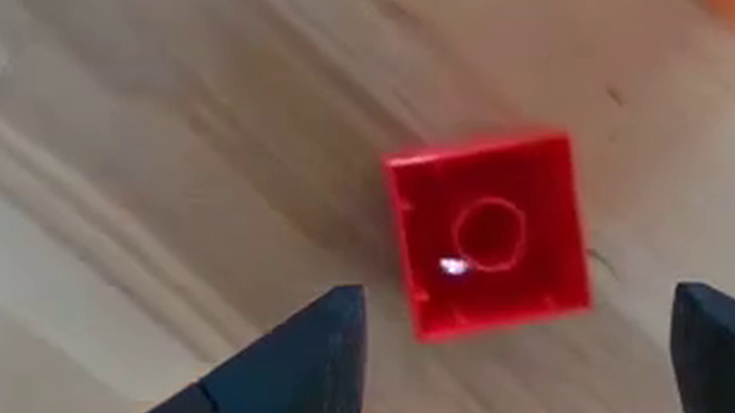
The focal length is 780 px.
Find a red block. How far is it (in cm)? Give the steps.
Position in the image: (483, 194)
Opposite edges: (475, 145), (507, 323)
Span in the image = √((507 - 475)² + (323 - 145)²) = 181 px
Physical span ≈ 3.2 cm
Depth = focal length × physical span / span in the image = 780 × 3.2 / 181 = 13.8 cm
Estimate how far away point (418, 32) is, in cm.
14.9
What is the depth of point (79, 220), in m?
0.145
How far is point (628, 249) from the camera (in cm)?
16.2
